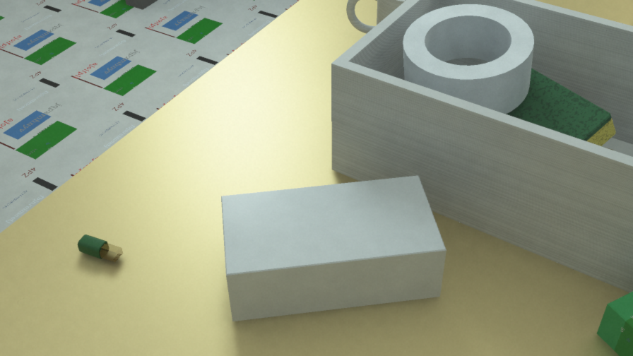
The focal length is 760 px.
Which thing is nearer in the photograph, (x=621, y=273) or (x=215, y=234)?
(x=621, y=273)

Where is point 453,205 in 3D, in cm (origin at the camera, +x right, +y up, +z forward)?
(12.0, -2.4, 66.6)

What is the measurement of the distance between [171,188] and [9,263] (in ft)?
0.511

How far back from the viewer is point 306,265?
563 mm

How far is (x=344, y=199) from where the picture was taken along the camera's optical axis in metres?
0.617

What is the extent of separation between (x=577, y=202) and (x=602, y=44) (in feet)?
0.648

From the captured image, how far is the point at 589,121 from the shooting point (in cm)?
64.1

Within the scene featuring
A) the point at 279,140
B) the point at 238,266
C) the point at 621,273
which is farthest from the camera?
the point at 279,140

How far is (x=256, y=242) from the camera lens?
0.582 m

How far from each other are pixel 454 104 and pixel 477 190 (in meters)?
0.082

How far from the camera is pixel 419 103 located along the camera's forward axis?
0.622m

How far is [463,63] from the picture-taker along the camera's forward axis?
0.807 meters

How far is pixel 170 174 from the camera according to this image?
730mm

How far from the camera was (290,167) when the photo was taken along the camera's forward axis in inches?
28.92

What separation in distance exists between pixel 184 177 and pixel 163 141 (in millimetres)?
63

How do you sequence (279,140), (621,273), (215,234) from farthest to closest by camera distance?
(279,140), (215,234), (621,273)

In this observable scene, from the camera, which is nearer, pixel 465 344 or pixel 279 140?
pixel 465 344

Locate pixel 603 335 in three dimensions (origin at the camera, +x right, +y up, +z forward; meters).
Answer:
(0.217, -0.119, 0.571)

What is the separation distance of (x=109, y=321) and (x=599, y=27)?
50.4 centimetres

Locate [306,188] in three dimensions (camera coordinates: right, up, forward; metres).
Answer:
(-0.008, -0.009, 0.628)

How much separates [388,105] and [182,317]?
244 millimetres

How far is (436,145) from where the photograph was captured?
63.7cm
